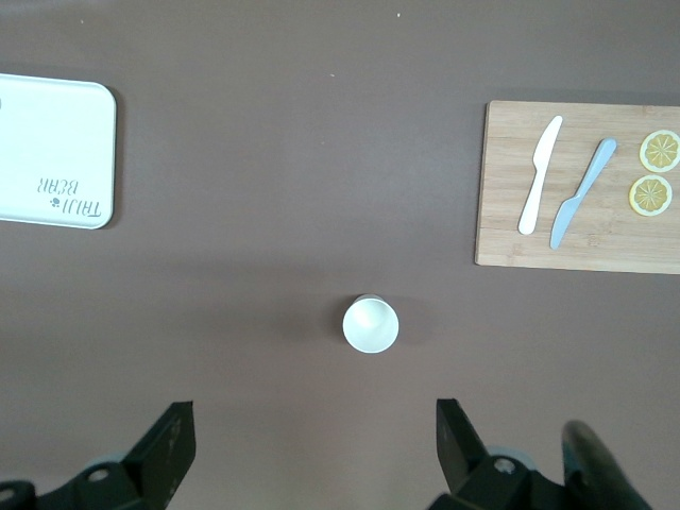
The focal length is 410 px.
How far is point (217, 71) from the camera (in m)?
0.610
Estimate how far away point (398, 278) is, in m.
0.631
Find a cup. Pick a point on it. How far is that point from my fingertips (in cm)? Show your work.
Where the fingertips would meet: pixel (315, 406), depth ≈ 16.4 cm
Cup: pixel (369, 323), depth ≈ 56.6 cm
Ahead = object depth - fingertip depth = 56.6 - 16.4 = 40.2 cm
Right of the fingertips ≈ 4.7 cm
Down from the fingertips ≈ 3.2 cm
Distance = √(ahead² + right² + down²) = √(40.2² + 4.7² + 3.2²) = 40.6 cm
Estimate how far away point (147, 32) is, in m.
0.609
